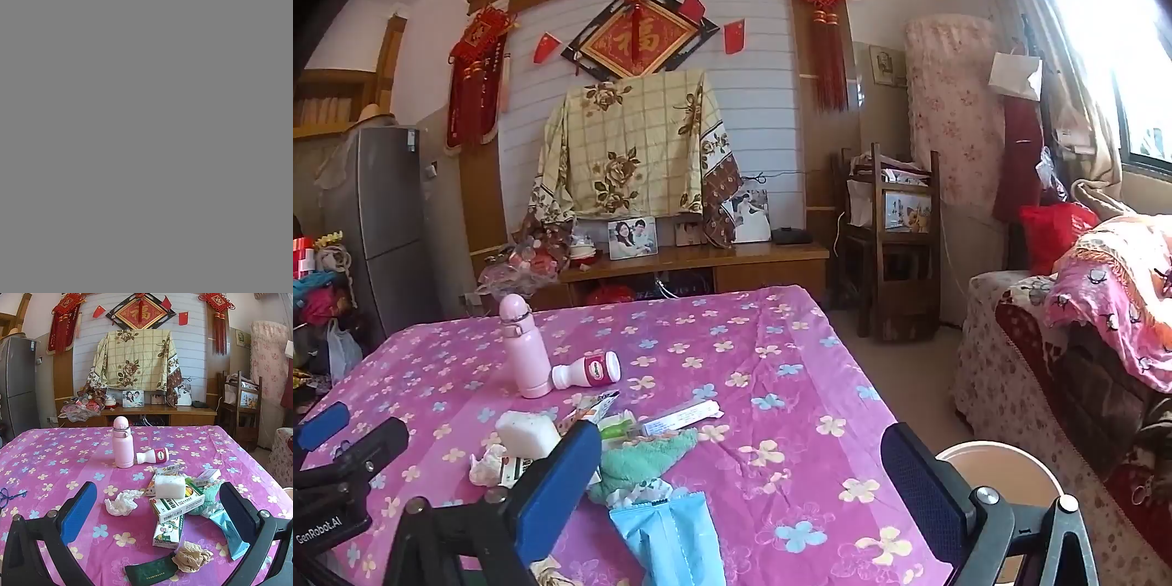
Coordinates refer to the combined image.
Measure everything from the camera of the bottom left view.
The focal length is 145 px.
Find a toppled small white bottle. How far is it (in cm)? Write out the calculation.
Location: (154, 456)
Edge pixels: (136, 458), (169, 454)
Size in pixels = √((169 - 136)² + (458 - 454)²) = 33 px
Actual size ≈ 11.3 cm
Distance = focal length × actual size / size in pixels = 145 × 11.3 / 33 = 49.7 cm
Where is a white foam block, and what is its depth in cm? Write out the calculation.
Location: (170, 486)
Edge pixels: (154, 487), (185, 487)
Size in pixels = 185 - 154 = 31 px
Actual size ≈ 5.9 cm
Distance = focal length × actual size / size in pixels = 145 × 5.9 / 31 = 27.6 cm
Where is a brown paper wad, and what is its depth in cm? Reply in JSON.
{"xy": [191, 557], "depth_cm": 17.5}
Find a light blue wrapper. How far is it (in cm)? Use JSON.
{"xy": [229, 533], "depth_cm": 22.4}
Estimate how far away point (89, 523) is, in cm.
26.7
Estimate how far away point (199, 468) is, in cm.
48.4
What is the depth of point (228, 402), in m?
1.562
